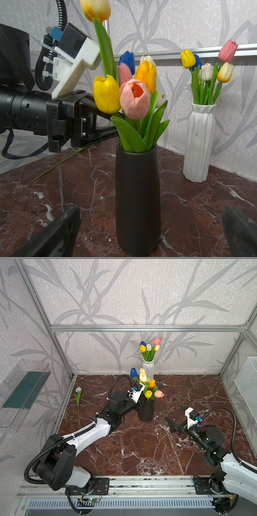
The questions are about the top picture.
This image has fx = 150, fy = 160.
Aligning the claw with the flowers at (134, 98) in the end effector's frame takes 0.5 inches to the left and 1.8 inches up.
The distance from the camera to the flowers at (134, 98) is 5.7 inches.
